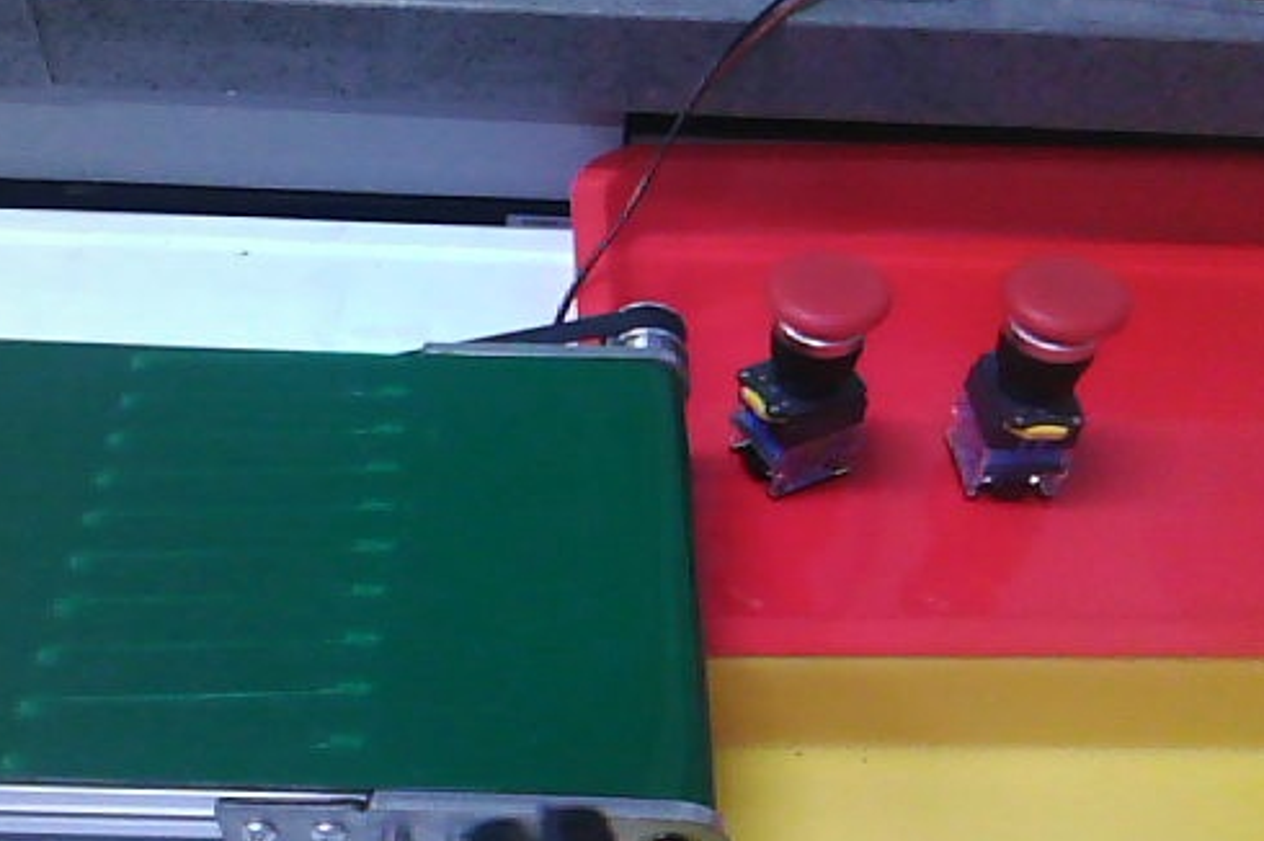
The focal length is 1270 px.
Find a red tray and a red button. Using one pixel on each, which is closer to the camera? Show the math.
Red tray: at (1203, 522), depth ≈ 42.6 cm
Red button: at (831, 300), depth ≈ 38.0 cm
Compare the depths: 38.0 < 42.6
Closer to the camera: red button
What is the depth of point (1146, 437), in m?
0.454
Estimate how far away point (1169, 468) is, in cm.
44.3
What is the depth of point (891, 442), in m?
0.451
